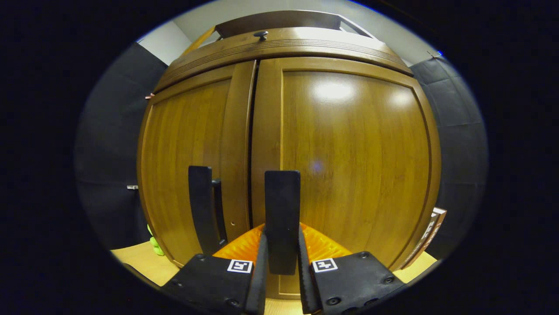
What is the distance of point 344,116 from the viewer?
0.140m

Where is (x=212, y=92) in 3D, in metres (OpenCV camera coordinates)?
(-0.101, -0.115, 0.166)

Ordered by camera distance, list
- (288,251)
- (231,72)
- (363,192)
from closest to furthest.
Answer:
1. (288,251)
2. (363,192)
3. (231,72)

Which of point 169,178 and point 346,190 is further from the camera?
point 169,178

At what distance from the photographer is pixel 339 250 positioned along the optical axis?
0.073 m

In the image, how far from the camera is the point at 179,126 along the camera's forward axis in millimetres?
171

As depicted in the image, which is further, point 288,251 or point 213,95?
point 213,95

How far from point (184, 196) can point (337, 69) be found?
0.974 feet

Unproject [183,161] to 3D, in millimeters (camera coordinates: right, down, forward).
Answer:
(-139, 1, 166)

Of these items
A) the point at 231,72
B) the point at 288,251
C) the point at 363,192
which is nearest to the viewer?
the point at 288,251

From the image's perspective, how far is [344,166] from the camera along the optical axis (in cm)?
13.8

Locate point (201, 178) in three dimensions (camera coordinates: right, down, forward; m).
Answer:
(-0.074, 0.019, 0.115)

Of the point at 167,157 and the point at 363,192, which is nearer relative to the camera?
the point at 363,192

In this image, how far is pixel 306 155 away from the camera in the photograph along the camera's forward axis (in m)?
0.144

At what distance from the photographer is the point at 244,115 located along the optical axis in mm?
154

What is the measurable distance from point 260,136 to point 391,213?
0.645ft

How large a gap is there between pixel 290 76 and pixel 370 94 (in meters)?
0.109

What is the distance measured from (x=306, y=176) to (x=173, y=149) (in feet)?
0.652

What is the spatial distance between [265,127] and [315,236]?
132 millimetres

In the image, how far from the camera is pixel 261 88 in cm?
15.3

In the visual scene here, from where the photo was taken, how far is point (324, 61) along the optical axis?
0.144 m

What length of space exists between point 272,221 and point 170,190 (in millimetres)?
181

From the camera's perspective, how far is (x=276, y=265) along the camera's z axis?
0.095 m
